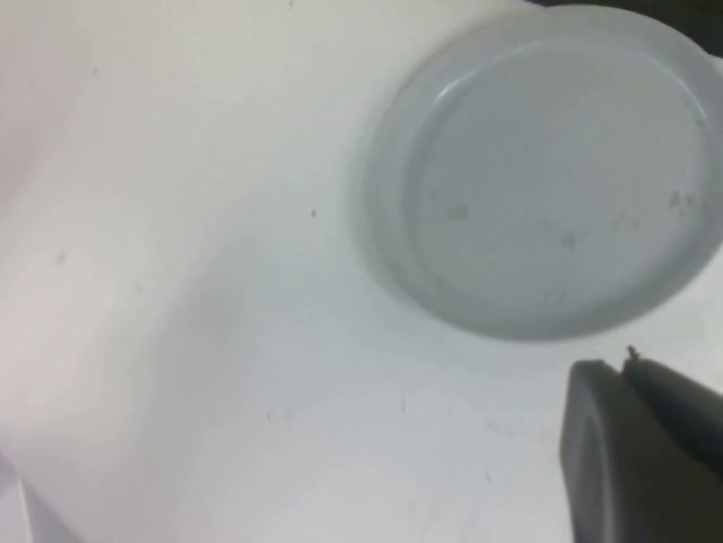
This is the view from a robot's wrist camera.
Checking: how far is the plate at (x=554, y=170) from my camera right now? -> approximately 0.349m
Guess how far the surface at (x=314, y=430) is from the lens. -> approximately 0.367m
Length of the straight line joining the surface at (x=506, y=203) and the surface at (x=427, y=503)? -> approximately 0.157m
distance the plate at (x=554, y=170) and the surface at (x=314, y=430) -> approximately 0.185m
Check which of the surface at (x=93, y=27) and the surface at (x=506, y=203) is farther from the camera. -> the surface at (x=93, y=27)
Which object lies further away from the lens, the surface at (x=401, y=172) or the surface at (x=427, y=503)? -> the surface at (x=401, y=172)
